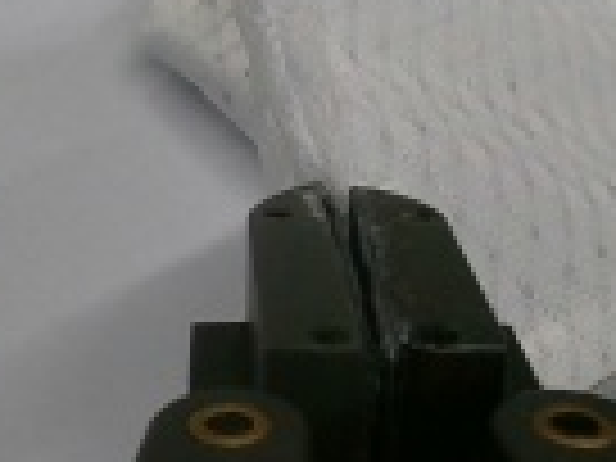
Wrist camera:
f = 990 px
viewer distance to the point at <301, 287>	4 in
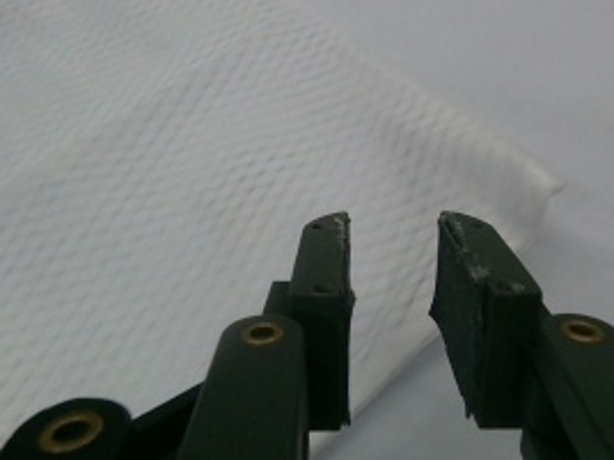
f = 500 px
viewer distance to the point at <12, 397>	7 in
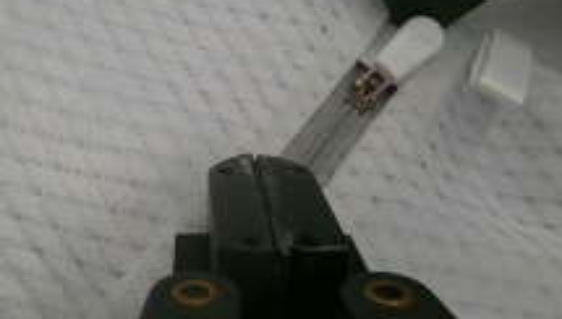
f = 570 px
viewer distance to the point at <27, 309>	4 in
